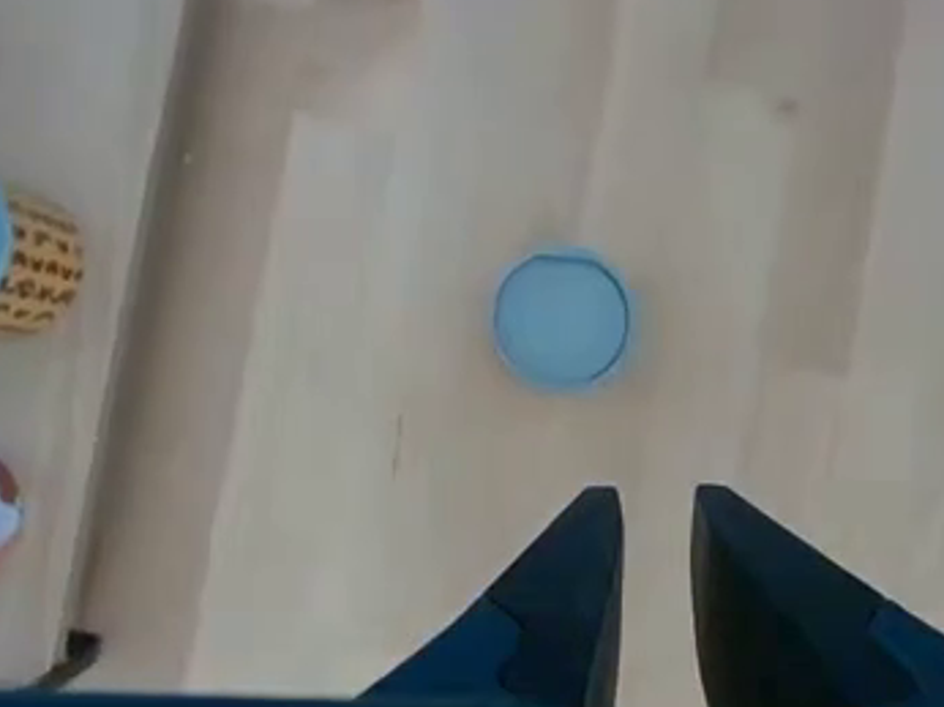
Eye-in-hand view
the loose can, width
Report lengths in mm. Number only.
62
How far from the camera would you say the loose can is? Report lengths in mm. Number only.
393
